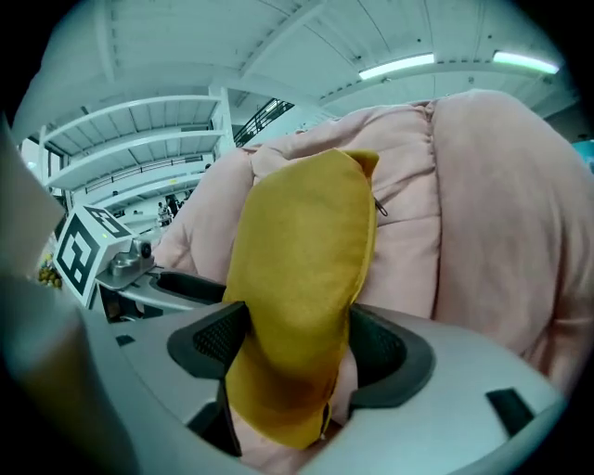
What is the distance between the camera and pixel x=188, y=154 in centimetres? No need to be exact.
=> 144 centimetres.
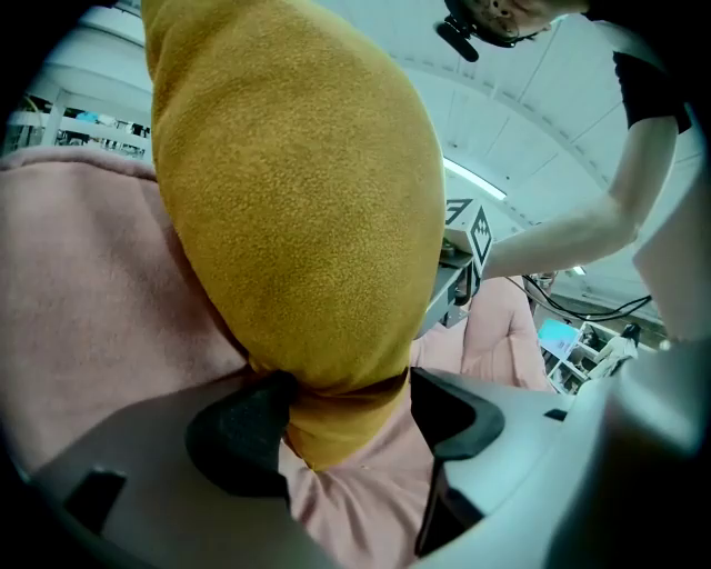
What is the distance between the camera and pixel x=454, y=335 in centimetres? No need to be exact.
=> 42 centimetres.
